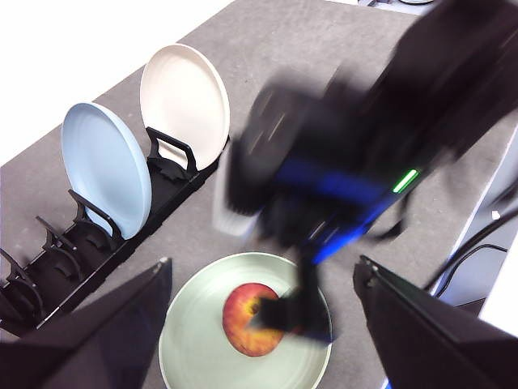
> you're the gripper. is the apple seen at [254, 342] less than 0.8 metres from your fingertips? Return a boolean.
True
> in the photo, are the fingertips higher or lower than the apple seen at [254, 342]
Higher
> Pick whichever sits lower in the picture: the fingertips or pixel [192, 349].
Pixel [192, 349]
